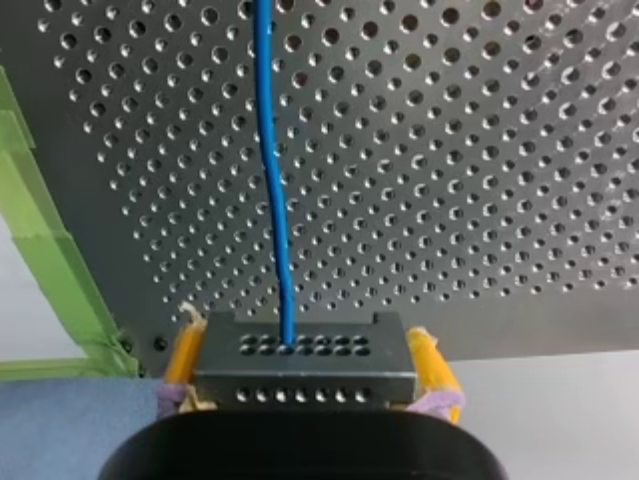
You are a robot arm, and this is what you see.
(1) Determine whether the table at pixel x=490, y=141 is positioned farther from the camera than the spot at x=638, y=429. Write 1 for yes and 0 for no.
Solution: 0
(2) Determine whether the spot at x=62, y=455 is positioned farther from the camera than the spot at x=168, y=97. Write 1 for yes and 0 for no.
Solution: 1
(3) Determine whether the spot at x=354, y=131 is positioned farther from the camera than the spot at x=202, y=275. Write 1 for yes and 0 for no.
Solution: 0
